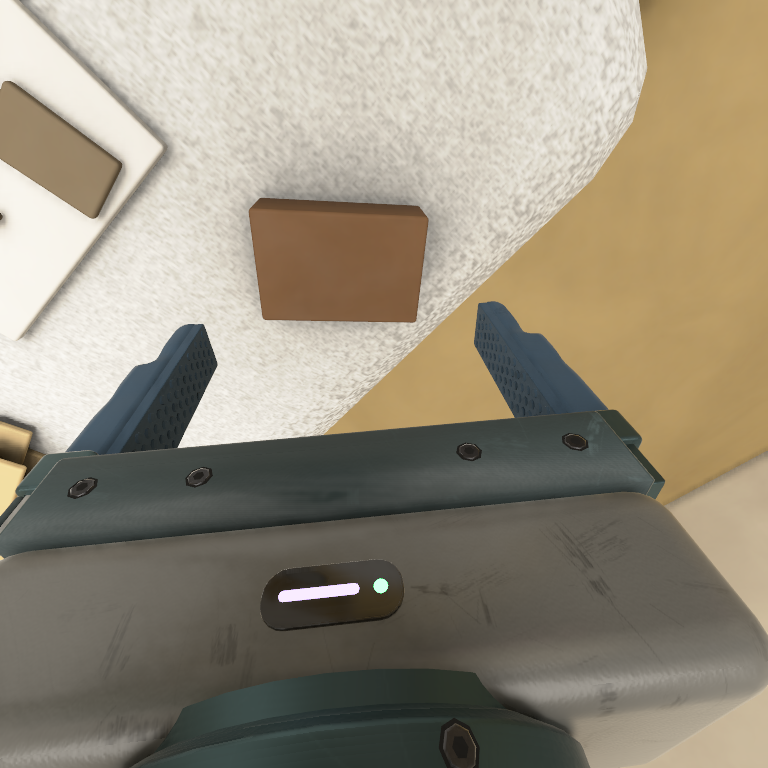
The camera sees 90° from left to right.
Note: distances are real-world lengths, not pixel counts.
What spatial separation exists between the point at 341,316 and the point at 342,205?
59mm

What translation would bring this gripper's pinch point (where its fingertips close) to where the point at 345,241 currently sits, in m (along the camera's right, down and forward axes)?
(-0.004, -0.053, 0.036)

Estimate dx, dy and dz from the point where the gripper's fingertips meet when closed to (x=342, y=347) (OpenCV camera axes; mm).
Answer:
(-13, -5, 108)

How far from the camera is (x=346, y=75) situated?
18.3cm

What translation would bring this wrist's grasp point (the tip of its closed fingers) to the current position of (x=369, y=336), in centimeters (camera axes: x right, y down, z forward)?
(0.6, -1.2, 10.8)

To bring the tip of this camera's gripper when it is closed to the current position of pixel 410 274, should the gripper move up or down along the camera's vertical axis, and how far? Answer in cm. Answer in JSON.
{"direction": "up", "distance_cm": 3.9}

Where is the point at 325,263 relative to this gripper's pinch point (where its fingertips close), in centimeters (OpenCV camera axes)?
(-1.5, -4.3, 4.2)

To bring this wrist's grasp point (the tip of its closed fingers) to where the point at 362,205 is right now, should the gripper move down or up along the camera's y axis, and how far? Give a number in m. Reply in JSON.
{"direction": "up", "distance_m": 0.076}

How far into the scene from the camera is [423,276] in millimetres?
247

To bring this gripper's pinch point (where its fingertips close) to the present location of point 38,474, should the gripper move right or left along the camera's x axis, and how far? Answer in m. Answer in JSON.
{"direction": "left", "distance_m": 0.061}

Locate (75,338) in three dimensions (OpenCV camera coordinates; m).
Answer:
(-0.199, -0.029, 0.248)

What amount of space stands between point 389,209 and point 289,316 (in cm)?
8.0

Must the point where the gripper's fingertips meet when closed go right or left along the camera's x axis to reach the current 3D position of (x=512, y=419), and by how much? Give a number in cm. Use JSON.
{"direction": "right", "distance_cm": 4.3}

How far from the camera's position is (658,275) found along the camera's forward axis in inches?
43.90

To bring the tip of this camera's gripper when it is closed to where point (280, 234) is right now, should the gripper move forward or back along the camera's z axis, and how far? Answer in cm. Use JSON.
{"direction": "forward", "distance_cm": 3.2}

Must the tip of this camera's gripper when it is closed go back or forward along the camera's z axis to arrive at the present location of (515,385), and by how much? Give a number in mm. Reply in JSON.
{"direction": "back", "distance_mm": 37}

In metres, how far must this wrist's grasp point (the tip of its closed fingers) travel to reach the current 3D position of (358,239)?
0.065

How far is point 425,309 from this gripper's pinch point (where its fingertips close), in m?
0.118

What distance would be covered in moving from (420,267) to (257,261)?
87 mm

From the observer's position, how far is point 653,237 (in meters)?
1.047
